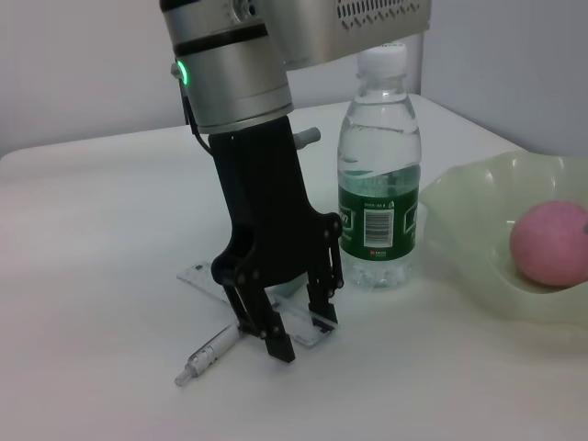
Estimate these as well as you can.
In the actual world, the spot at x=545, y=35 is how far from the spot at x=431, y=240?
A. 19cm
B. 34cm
B.
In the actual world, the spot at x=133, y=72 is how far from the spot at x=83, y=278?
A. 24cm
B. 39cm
B.
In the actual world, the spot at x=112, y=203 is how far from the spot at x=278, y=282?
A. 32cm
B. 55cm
A.
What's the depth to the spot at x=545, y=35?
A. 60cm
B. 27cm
A.
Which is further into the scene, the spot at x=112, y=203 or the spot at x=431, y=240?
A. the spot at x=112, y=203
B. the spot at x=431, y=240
A.
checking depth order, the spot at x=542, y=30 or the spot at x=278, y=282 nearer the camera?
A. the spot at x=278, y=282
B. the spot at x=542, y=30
A.
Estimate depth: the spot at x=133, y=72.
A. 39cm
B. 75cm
B.
